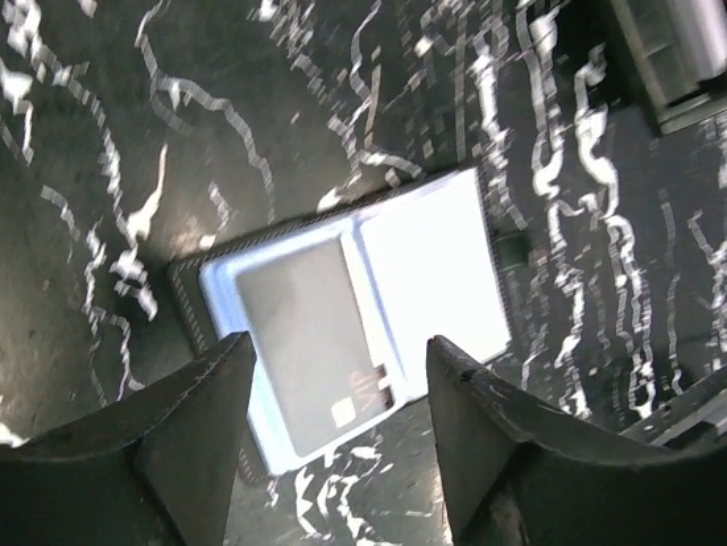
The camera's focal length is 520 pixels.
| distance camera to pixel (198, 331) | 8.0 in |
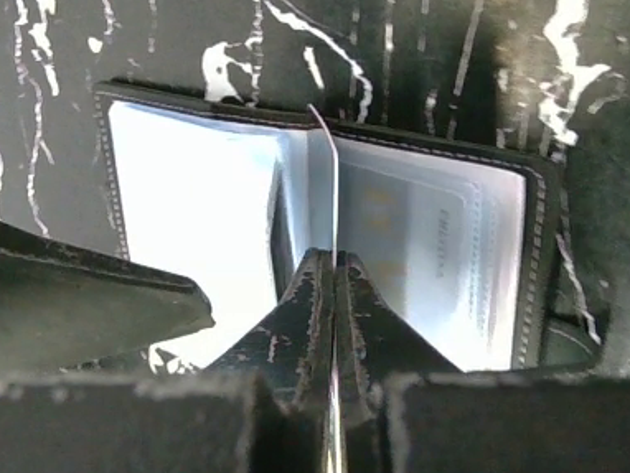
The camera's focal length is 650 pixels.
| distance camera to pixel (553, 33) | 5.1 in |
